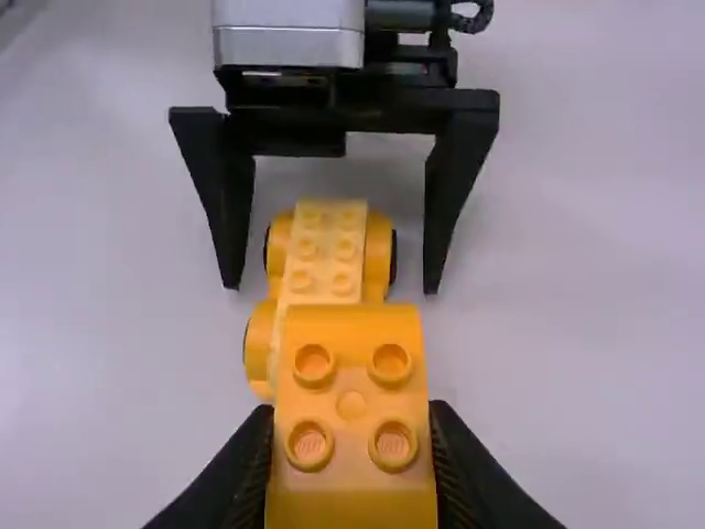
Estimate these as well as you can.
Operator: How far would I have to move to get from the spot at (641, 195) to the spot at (156, 57) in a straight line (centimetres)?
Robot: They're about 34.0 centimeters apart.
Operator: Less than 46 centimeters from the camera: is that where the spot at (684, 333) is?
Robot: yep
Operator: Guess how far the spot at (176, 258) is from the lens. I need it in centimetres.
Robot: 22.5 centimeters from the camera.
Operator: How do the spot at (620, 18) and the spot at (641, 195) compare, which is closer to the camera?
Robot: The spot at (641, 195) is nearer.
Operator: how far away is the spot at (156, 57) from the camera in this shot
I need it in centimetres.
Robot: Approximately 31.9 centimeters.
Operator: distance from camera to the spot at (295, 405) (centimetres)?
Robot: Approximately 8.8 centimeters.
